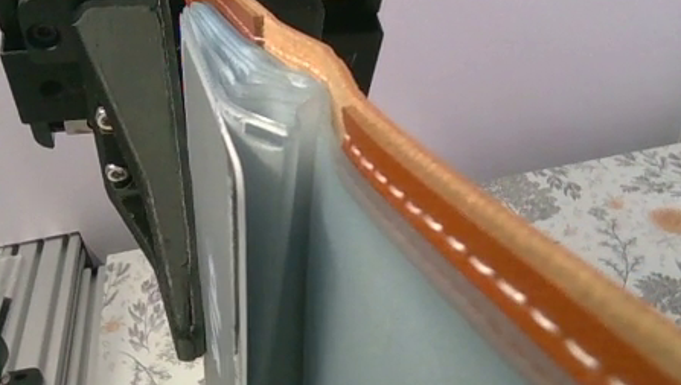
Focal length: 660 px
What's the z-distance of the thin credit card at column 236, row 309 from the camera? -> 9 centimeters.
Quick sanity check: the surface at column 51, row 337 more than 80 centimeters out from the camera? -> Nope.
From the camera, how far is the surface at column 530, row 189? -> 73 centimeters.
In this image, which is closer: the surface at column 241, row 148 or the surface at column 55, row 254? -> The surface at column 241, row 148.
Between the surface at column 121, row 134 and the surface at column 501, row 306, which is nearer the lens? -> The surface at column 501, row 306.
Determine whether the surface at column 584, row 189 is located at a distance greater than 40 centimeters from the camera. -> Yep.
